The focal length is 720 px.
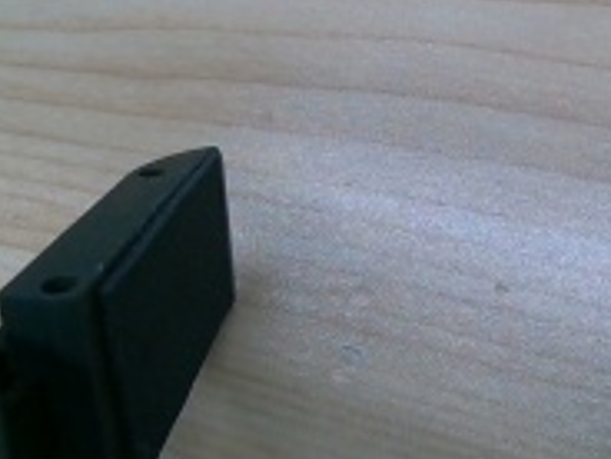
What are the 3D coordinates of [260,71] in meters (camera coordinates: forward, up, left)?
(0.122, 0.026, 0.007)

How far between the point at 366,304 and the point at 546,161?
0.035 metres

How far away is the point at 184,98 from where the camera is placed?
12.2 cm

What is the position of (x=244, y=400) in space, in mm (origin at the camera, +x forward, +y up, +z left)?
(101, -22, 8)

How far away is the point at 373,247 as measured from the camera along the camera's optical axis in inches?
4.18

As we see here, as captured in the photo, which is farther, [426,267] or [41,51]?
[41,51]

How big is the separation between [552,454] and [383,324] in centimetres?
2.8

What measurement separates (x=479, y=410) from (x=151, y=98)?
72 mm

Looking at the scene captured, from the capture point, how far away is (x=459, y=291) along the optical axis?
3.99 inches

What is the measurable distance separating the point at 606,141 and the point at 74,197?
8.2cm

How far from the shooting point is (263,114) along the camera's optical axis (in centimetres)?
11.8

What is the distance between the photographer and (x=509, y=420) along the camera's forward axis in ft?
0.306

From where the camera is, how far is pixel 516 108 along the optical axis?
11.2 centimetres

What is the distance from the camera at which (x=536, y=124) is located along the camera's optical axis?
110 mm

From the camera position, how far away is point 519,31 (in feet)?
0.385

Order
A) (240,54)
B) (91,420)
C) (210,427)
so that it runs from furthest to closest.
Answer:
(240,54) > (210,427) > (91,420)

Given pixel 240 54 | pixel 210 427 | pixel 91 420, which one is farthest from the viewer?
pixel 240 54

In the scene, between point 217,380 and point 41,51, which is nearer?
point 217,380

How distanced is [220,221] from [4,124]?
0.174 feet

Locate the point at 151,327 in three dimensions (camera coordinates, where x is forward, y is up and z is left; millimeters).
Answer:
(73, -9, 14)

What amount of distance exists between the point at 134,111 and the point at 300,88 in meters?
0.027

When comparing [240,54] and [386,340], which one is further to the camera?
[240,54]

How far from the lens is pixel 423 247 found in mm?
105
